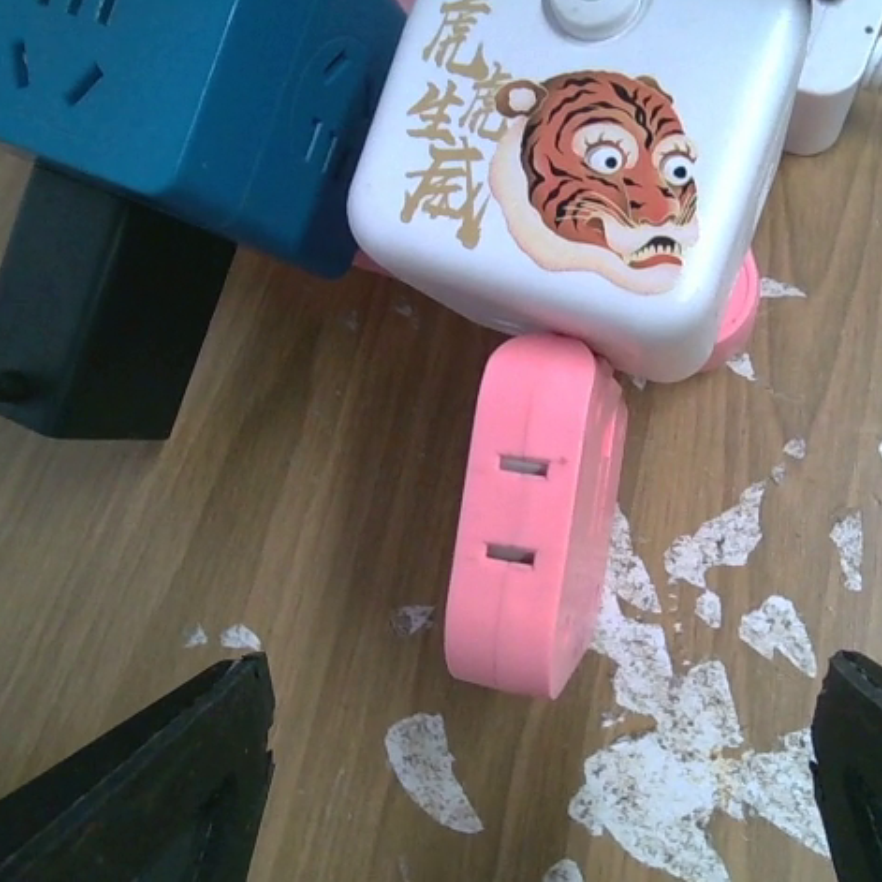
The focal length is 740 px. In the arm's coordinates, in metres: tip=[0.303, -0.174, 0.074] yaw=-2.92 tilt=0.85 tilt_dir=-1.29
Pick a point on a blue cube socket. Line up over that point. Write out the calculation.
Blue cube socket: at (206, 100)
Spot straight below the gripper: (546, 709)
Error right in the image ~ -0.049 m
Error up in the image ~ 0.088 m
Image right, in the arm's axes = (cos(yaw), sin(yaw)) = (cos(-2.92), sin(-2.92)) = (-0.976, -0.220)
Image up, in the arm's axes = (-sin(yaw), cos(yaw)) = (0.220, -0.976)
Move = error right * image right + error up * image up = -0.049 * (-0.976, -0.220) + 0.088 * (0.220, -0.976) = (0.067, -0.075) m
New position = tip + move = (0.303, -0.174) + (0.067, -0.075) = (0.370, -0.249) m
Length of the move = sqrt(0.067**2 + (-0.075)**2) = 0.101 m
Lined up already (within 0.02 m)? 0.101 >= 0.02, so no
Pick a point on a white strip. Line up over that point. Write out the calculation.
White strip: at (418, 749)
Spot straight below the gripper: (546, 709)
Error right in the image ~ -0.030 m
Error up in the image ~ -0.005 m
Image right, in the arm's axes = (cos(yaw), sin(yaw)) = (cos(-2.92), sin(-2.92)) = (-0.976, -0.220)
Image up, in the arm's axes = (-sin(yaw), cos(yaw)) = (0.220, -0.976)
Move = error right * image right + error up * image up = -0.030 * (-0.976, -0.220) + (-0.005) * (0.220, -0.976) = (0.028, 0.011) m
New position = tip + move = (0.303, -0.174) + (0.028, 0.011) = (0.331, -0.163) m
Length of the move = sqrt(0.028**2 + 0.011**2) = 0.030 m
Lined up already (within 0.02 m)? 0.030 >= 0.02, so no
